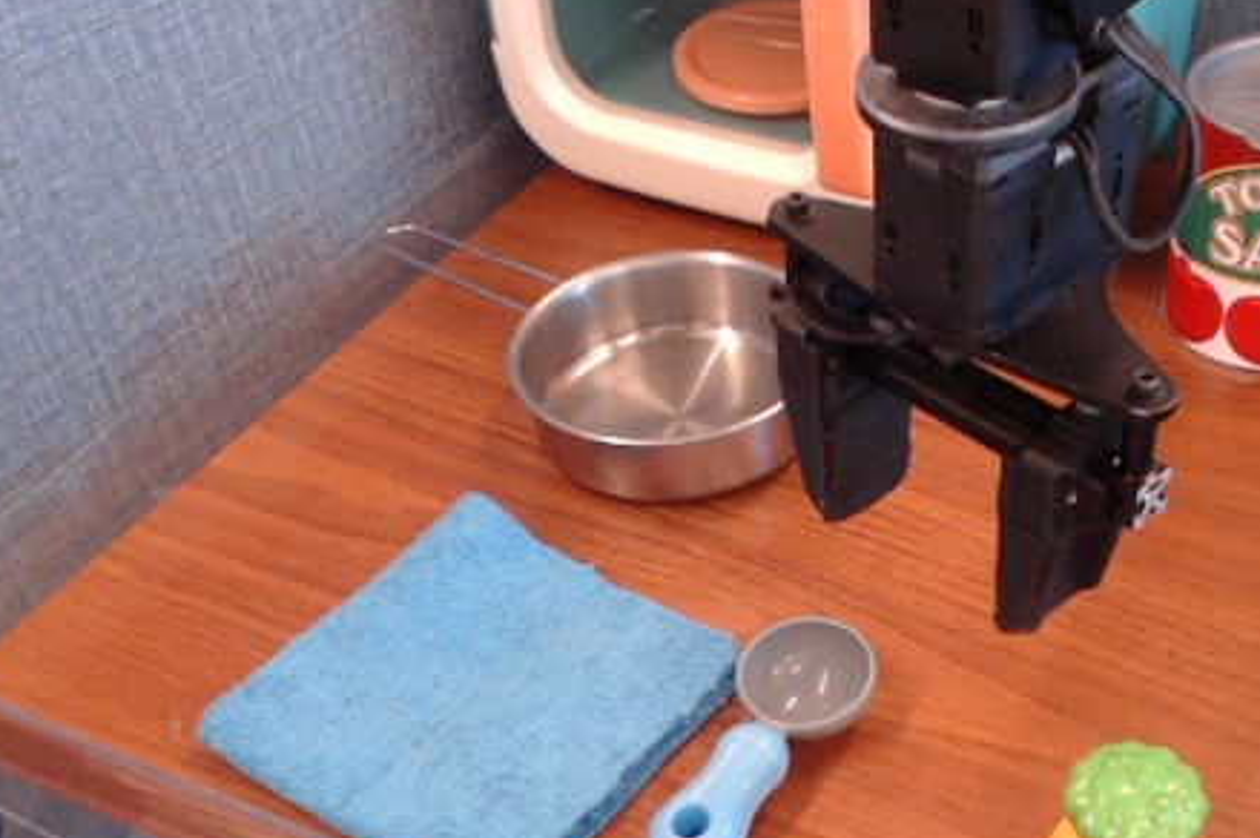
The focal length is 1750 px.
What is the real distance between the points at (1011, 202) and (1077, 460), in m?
0.048
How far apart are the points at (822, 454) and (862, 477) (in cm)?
1.7
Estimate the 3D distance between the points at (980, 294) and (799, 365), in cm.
5.7
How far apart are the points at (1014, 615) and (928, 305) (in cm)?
6.7
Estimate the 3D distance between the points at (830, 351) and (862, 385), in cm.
1.6
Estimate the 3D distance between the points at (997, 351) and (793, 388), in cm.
6.1
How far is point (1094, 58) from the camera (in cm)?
31.1
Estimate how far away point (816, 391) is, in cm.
36.2
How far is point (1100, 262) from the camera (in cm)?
34.1
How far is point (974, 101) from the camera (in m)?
0.294
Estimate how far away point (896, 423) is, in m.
0.388
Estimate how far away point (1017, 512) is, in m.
0.336
